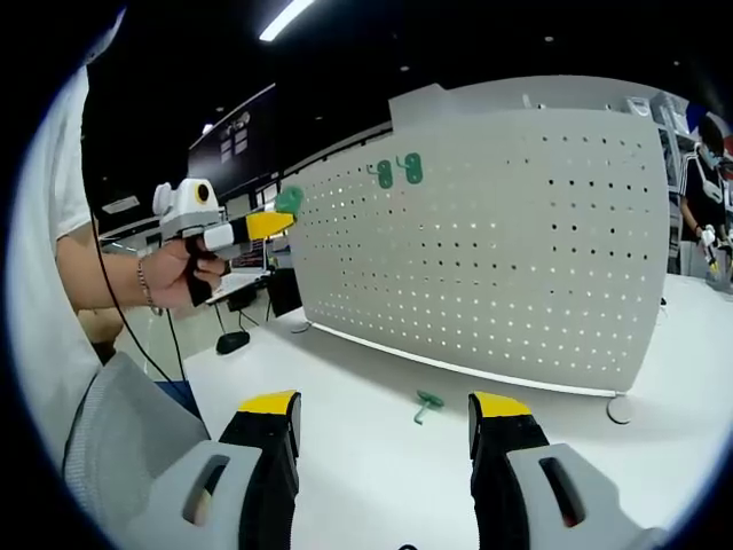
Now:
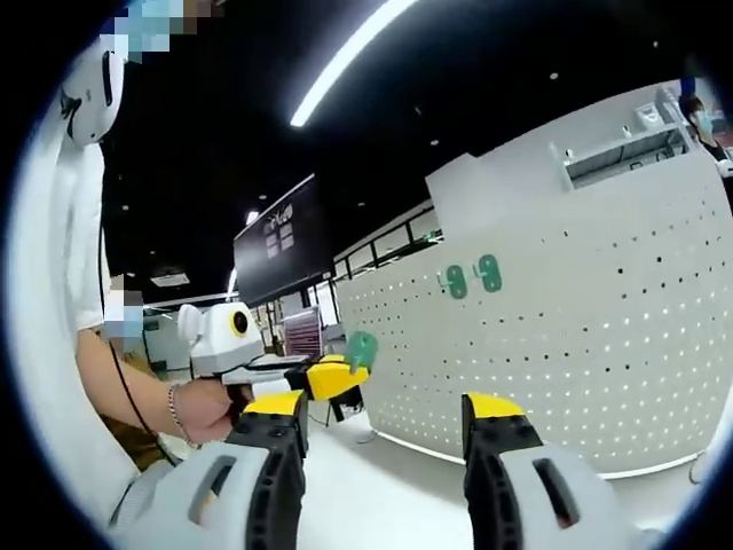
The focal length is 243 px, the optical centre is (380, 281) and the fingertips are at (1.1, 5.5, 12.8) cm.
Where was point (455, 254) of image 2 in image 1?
[386, 152]
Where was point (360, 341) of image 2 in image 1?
[290, 195]
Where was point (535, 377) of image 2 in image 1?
[459, 283]
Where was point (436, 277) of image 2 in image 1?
[368, 170]
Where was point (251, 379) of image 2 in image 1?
[204, 229]
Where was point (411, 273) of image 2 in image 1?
[347, 166]
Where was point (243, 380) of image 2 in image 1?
[198, 232]
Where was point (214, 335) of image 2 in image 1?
[182, 203]
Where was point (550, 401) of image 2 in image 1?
[475, 307]
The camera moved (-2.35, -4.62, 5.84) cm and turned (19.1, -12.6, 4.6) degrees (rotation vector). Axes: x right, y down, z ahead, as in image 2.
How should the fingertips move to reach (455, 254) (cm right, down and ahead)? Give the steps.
In image 1: (386, 152)
Lens distortion: too large to triangulate
Estimated depth: about 30.8 cm
Right of the camera: about 9.8 cm
Down from the camera: about -3.5 cm
From the fingertips = (right, down, depth) - fingertips = (9.8, -3.5, 30.8) - (1.1, 5.5, 12.8) = (8.7, -9.0, 18.0) cm
If I closed now, would that point be between the fingertips? no
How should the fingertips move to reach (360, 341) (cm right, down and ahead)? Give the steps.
In image 1: (290, 195)
Lens distortion: too large to triangulate
Estimated depth: about 20.0 cm
Right of the camera: about -1.7 cm
Down from the camera: about 5.1 cm
From the fingertips = (right, down, depth) - fingertips = (-1.7, 5.1, 20.0) - (1.1, 5.5, 12.8) = (-2.8, -0.4, 7.2) cm
If I closed now, would that point be between the fingertips? no
